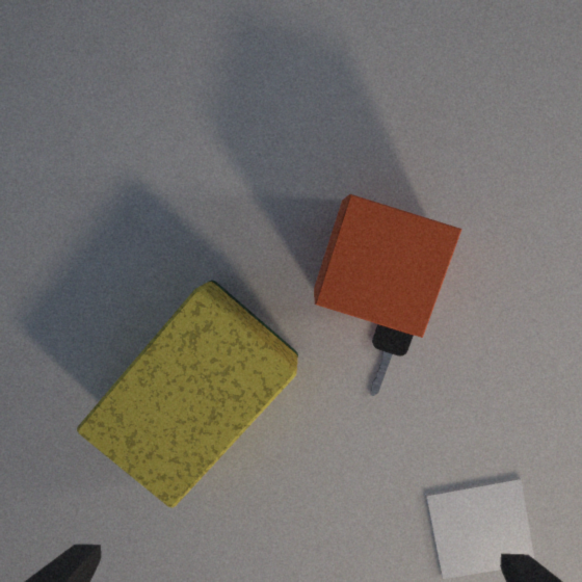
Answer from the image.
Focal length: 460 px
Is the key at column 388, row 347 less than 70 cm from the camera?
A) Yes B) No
A
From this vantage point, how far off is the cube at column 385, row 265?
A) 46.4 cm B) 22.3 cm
B
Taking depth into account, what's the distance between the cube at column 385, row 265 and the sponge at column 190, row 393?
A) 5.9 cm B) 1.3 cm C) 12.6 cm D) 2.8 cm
C
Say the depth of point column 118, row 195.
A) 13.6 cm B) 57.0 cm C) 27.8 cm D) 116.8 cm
C
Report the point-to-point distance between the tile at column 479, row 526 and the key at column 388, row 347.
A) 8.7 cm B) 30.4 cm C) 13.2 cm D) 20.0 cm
C
